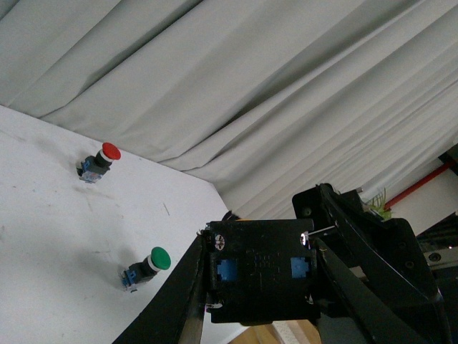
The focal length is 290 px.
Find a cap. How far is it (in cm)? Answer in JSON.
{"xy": [159, 256], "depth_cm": 43.6}
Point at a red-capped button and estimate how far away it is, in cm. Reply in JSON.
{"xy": [110, 150], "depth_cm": 50.3}
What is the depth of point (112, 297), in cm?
40.5
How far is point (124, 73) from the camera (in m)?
0.495
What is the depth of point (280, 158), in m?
1.037
